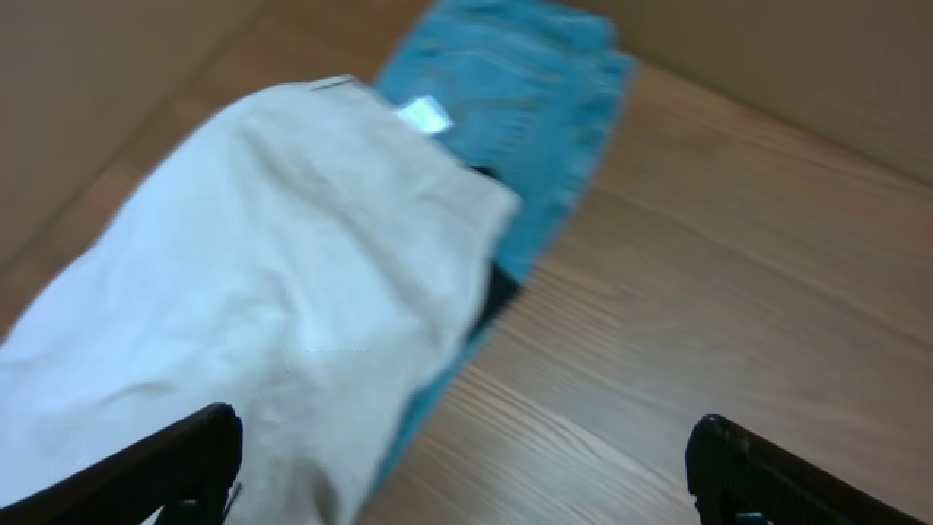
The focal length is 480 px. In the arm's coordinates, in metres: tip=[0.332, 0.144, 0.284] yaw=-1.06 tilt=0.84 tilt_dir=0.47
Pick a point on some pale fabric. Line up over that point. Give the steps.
Pale fabric: pixel (270, 293)
Where the gripper would land: (449, 448)
Error right in the picture ≈ -0.127 m
Error up in the picture ≈ 0.099 m
Picture right, in the arm's axes = (cos(yaw), sin(yaw)) = (cos(-1.06), sin(-1.06)) = (0.489, -0.872)
Picture up, in the arm's axes = (-sin(yaw), cos(yaw)) = (0.872, 0.489)
Move = error right * picture right + error up * picture up = -0.127 * (0.489, -0.872) + 0.099 * (0.872, 0.489) = (0.024, 0.159) m
Goal = tip + move = (0.332, 0.144) + (0.024, 0.159) = (0.356, 0.303) m
Length of the move = sqrt(0.024^2 + 0.159^2) = 0.161 m
Lined up to begin with (within 0.02 m)? 0.161 >= 0.02, so no
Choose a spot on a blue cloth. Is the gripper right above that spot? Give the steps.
Blue cloth: pixel (522, 72)
Where the gripper would land: (449, 448)
Error right in the picture ≈ 0.063 m
Error up in the picture ≈ 0.335 m
Picture right, in the arm's axes = (cos(yaw), sin(yaw)) = (cos(-1.06), sin(-1.06)) = (0.489, -0.872)
Picture up, in the arm's axes = (-sin(yaw), cos(yaw)) = (0.872, 0.489)
Move = error right * picture right + error up * picture up = 0.063 * (0.489, -0.872) + 0.335 * (0.872, 0.489) = (0.323, 0.109) m
Goal = tip + move = (0.332, 0.144) + (0.323, 0.109) = (0.655, 0.253) m
Length of the move = sqrt(0.323^2 + 0.109^2) = 0.341 m
Lined up (within 0.02 m)? 0.341 >= 0.02, so no
